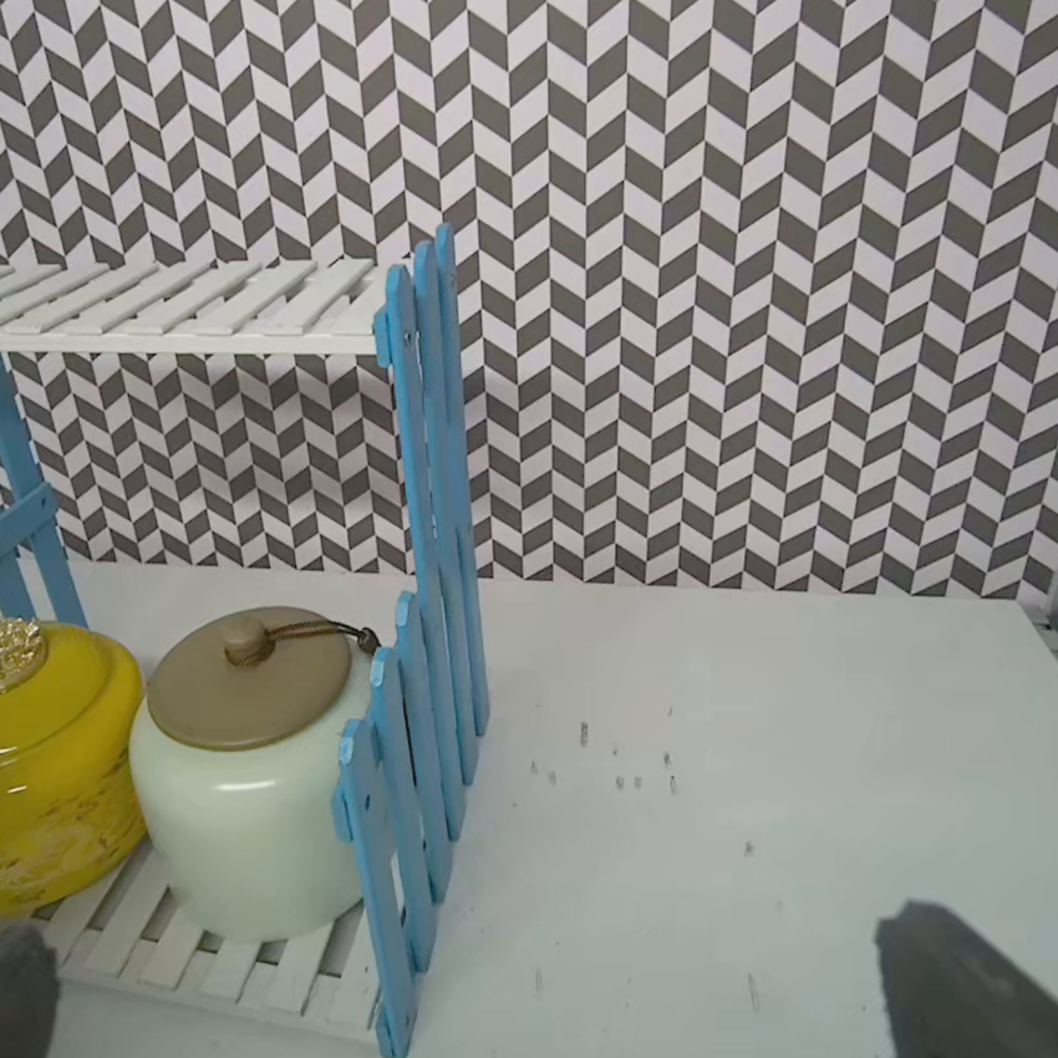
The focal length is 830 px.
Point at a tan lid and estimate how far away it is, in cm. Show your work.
Position in the image: (244, 690)
Endpoints: (149, 712), (349, 645)
Span in the image = sqrt((349 - 149)^2 + (712 - 645)^2) = 211 px
Physical span ≈ 9.7 cm
Distance = focal length * physical span / span in the image = 830 * 9.7 / 211 = 38.2 cm
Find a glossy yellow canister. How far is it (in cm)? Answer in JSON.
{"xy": [3, 778], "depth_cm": 38.8}
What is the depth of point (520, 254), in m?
0.573
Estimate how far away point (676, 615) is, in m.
0.618
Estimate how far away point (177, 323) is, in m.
0.359
